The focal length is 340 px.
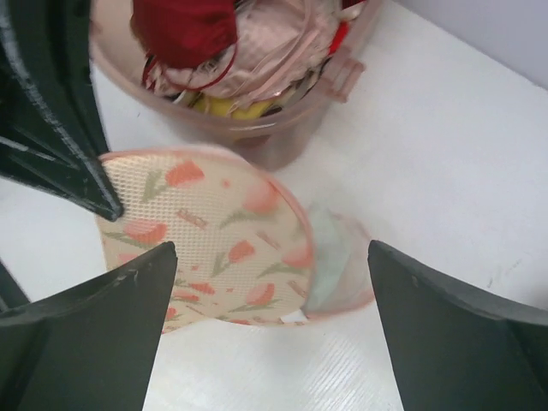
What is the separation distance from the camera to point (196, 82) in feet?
1.271

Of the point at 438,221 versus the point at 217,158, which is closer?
the point at 217,158

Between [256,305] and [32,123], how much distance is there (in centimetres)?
20.2

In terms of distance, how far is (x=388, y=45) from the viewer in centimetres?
51.6

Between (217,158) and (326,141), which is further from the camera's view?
(326,141)

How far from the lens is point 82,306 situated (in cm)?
8.0

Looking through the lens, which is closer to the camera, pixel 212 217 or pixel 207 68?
pixel 212 217

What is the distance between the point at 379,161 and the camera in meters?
0.456

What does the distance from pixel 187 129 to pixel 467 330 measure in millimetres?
468

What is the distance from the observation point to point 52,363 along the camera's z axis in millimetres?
67

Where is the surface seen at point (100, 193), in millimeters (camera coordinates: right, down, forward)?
(-101, -10, 192)

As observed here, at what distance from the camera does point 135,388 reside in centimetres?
10.7

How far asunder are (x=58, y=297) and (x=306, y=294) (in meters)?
0.226

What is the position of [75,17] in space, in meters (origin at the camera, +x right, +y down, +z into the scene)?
(-0.100, -0.097, 0.166)

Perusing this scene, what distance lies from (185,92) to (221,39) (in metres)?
0.078

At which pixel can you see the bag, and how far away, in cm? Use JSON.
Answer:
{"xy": [205, 231], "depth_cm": 22.7}

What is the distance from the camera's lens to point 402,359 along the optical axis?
11.2 centimetres

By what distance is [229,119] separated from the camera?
311mm
